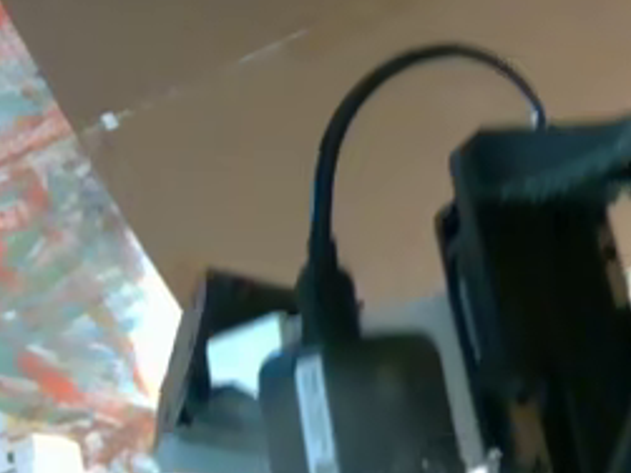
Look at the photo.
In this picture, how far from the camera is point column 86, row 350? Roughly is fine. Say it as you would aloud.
two hundred seventy-four centimetres
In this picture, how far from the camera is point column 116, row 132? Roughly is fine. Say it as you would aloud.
ninety-two centimetres
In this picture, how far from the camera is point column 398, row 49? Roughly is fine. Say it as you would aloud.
eighty-seven centimetres
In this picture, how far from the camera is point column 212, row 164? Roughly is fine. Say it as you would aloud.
ninety-two centimetres
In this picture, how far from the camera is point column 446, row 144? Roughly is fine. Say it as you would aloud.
ninety centimetres
